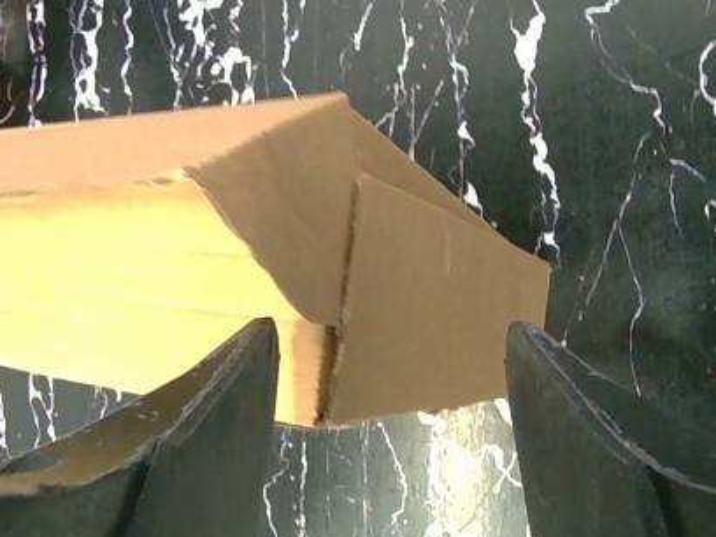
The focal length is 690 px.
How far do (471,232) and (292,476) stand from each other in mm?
205

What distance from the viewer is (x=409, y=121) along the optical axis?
0.362m

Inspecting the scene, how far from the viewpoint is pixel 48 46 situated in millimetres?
523

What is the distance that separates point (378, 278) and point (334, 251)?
2.1 cm

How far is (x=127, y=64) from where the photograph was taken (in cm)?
47.6

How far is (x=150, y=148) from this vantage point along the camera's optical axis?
0.485 ft

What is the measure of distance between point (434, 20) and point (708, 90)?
144 millimetres

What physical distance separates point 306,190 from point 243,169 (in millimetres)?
20

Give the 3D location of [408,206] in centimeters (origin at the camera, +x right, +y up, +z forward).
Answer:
(1.4, 1.7, 18.6)

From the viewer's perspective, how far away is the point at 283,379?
168mm

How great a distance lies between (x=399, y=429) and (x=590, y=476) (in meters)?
0.266

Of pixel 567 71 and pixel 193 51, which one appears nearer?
pixel 567 71

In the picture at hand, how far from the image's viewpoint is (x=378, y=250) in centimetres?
17.5

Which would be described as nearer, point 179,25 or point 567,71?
point 567,71

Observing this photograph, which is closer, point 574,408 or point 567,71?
point 574,408

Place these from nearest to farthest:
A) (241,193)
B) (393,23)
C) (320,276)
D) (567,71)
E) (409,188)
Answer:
(241,193) < (320,276) < (409,188) < (567,71) < (393,23)

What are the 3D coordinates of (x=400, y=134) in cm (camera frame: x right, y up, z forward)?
(2.3, 7.1, 36.3)

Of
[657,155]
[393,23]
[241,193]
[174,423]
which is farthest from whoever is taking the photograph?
[393,23]

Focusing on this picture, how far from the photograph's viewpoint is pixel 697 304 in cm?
28.3

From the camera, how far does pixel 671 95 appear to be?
297 mm

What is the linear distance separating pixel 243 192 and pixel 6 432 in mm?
443

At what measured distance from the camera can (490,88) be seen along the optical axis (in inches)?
13.42

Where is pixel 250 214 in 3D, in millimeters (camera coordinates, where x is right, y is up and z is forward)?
(-21, 10, 135)
